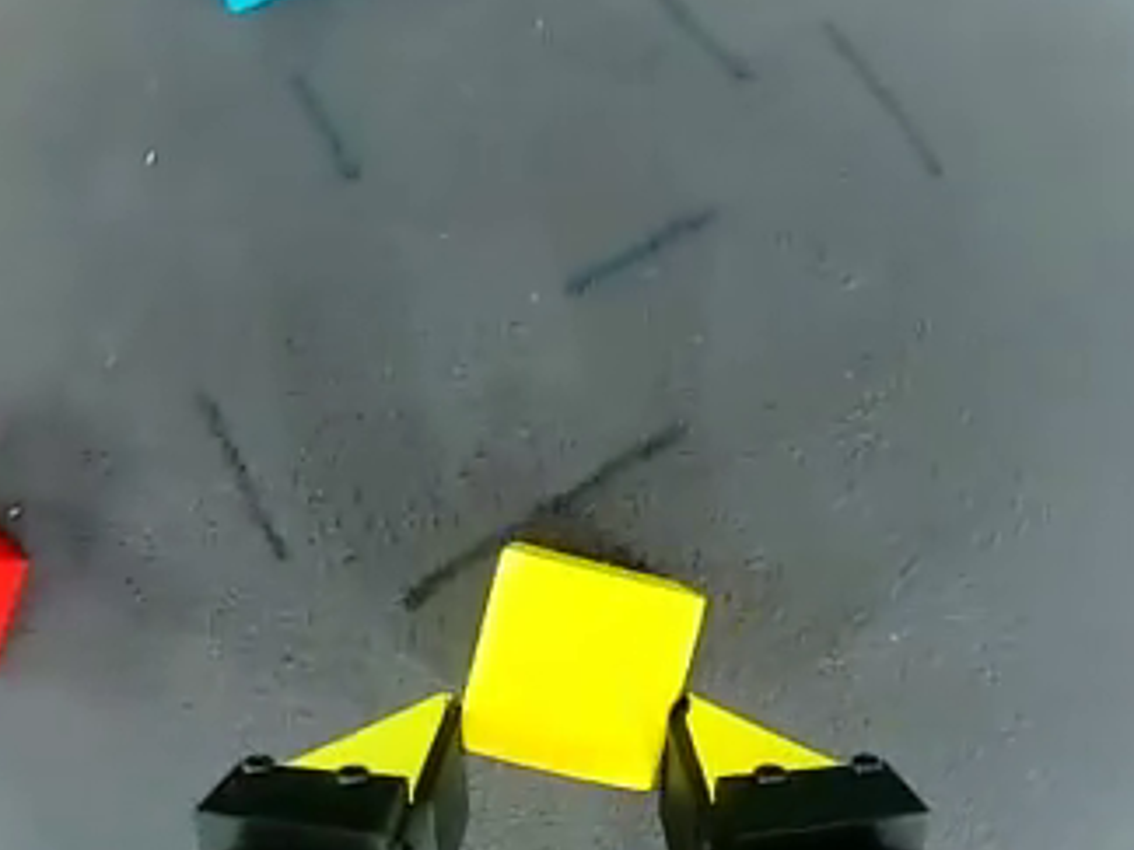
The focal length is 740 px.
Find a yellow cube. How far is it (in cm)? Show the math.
Position in the image: (586, 645)
Edge pixels: (477, 643), (681, 694)
Apparent span = √((681 − 477)² + (694 − 643)²) = 210 px
True span ≈ 2.9 cm
Distance = focal length × true span ÷ apparent span = 740 × 2.9 ÷ 210 = 10.2 cm
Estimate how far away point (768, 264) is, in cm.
14.1
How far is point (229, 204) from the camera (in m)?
0.131
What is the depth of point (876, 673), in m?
0.133
